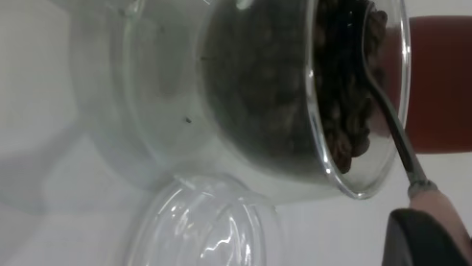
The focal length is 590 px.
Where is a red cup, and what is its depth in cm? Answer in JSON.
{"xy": [467, 60], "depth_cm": 34.7}
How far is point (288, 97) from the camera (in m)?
0.17
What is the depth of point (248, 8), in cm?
17.5
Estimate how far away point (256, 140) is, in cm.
18.9
